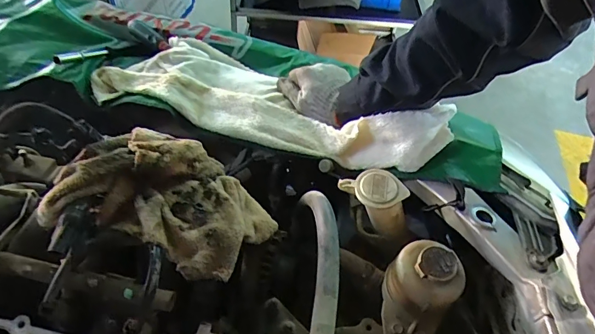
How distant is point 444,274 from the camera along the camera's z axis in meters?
0.446

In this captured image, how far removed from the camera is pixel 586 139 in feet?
6.714

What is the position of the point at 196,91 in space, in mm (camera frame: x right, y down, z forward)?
(-165, -123, 678)

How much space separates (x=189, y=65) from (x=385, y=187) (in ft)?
1.359

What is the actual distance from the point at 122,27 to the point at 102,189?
1.664 feet

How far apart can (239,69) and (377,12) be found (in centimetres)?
118.0

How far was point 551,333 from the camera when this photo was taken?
400mm

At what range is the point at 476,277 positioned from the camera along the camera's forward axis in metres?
0.547

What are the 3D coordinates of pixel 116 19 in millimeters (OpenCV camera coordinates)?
(-353, -288, 810)

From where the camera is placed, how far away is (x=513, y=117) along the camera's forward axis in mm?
1986

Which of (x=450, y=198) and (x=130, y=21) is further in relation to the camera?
(x=130, y=21)

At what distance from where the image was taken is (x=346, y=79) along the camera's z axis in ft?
2.202

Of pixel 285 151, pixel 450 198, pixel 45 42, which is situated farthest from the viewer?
pixel 45 42

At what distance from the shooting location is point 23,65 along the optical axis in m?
0.694

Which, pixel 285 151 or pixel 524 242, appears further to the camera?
pixel 285 151

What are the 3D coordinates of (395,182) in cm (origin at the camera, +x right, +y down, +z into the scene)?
(12.5, 1.9, 53.2)

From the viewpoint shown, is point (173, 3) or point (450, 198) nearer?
point (450, 198)

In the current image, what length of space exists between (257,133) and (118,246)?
26.3cm

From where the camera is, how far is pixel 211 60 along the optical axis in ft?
2.456

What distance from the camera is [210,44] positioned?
2.643ft

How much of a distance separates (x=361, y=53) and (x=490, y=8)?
1.696 meters

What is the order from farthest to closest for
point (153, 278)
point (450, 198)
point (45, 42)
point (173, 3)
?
point (173, 3) > point (45, 42) > point (450, 198) > point (153, 278)

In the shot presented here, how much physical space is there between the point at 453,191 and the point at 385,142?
0.113 meters
